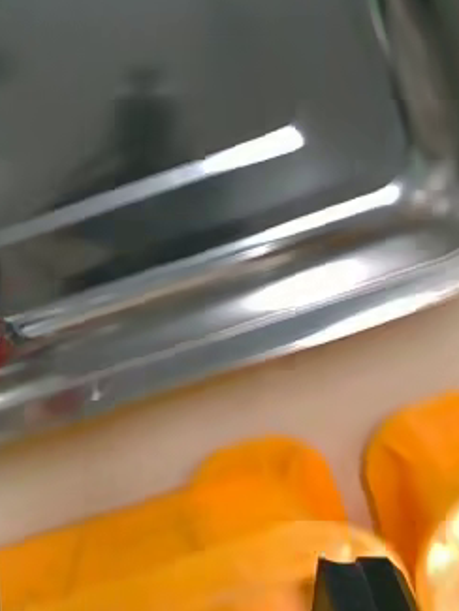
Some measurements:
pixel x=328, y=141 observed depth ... 23.4 cm
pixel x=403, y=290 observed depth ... 21.8 cm
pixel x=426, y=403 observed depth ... 26.0 cm
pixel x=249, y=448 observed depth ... 25.5 cm
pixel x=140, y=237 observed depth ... 23.5 cm
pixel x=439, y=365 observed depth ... 25.8 cm
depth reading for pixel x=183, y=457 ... 25.6 cm
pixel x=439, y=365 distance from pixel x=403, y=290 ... 5.1 cm
